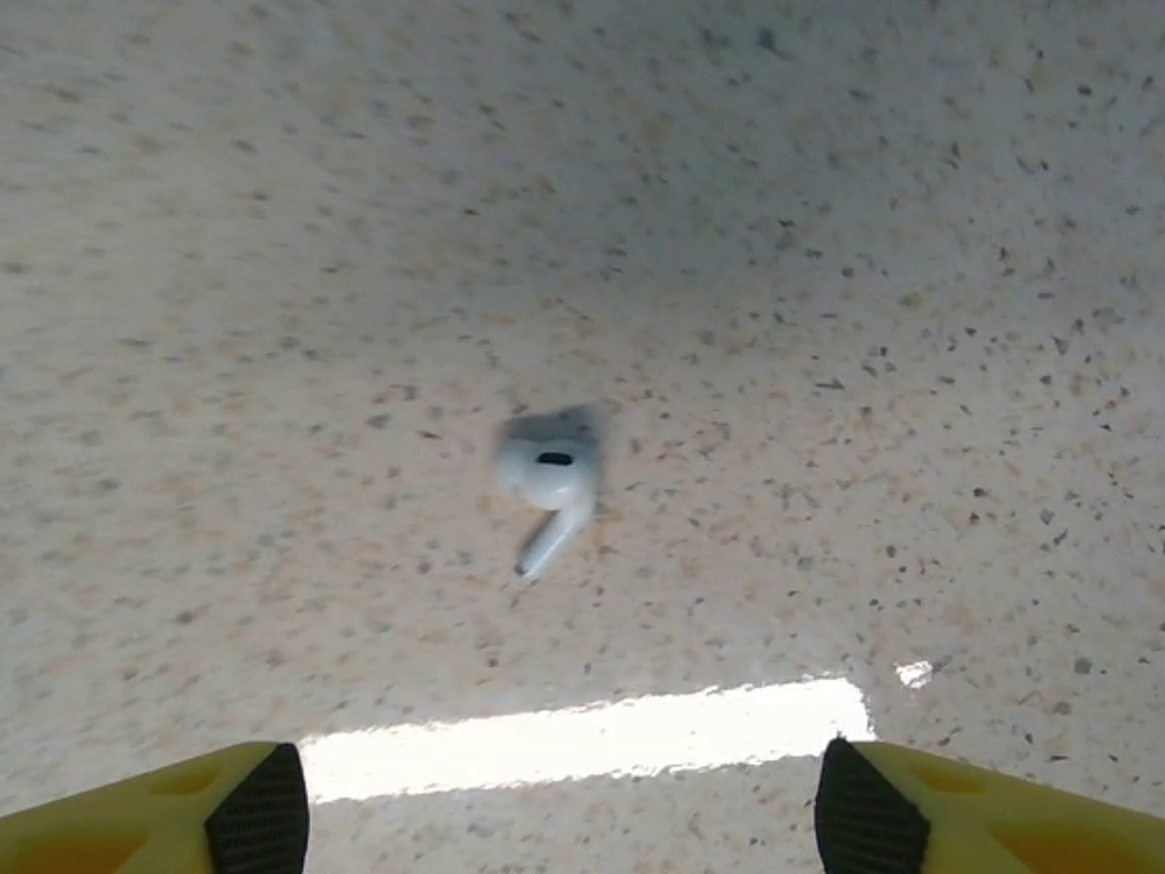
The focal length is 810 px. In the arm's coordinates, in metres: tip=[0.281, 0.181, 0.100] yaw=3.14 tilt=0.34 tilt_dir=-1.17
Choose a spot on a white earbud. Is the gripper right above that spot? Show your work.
White earbud: pixel (550, 474)
Where the gripper would land: (615, 580)
Gap right in the image ≈ -0.012 m
Gap up in the image ≈ 0.026 m
Image right, in the arm's axes = (cos(yaw), sin(yaw)) = (cos(3.14), sin(3.14)) = (-1.000, 0.002)
Image up, in the arm's axes = (-sin(yaw), cos(yaw)) = (-0.002, -1.000)
Move = gap right × image right + gap up × image up = -0.012 × (-1.000, 0.002) + 0.026 × (-0.002, -1.000) = (0.012, -0.026) m
New position = tip + move = (0.281, 0.181) + (0.012, -0.026) = (0.293, 0.155) m
Distance to move = √(0.012² + (-0.026)²) = 0.029 m
Lined up (within 0.02 m)? 0.029 ≥ 0.02, so no
